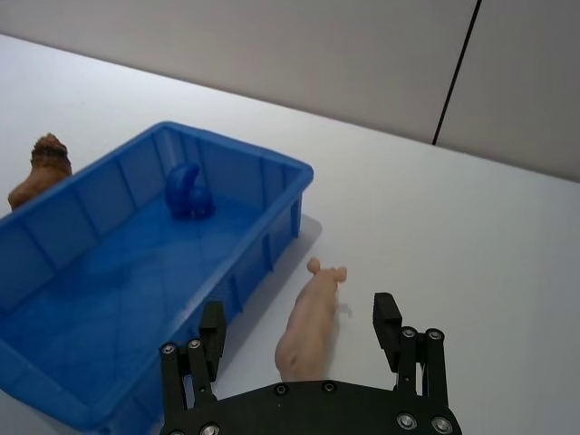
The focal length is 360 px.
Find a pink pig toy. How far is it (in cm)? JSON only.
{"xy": [301, 349], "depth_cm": 21.5}
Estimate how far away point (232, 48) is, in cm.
53.6
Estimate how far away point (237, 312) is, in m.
0.285
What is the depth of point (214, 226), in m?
0.356
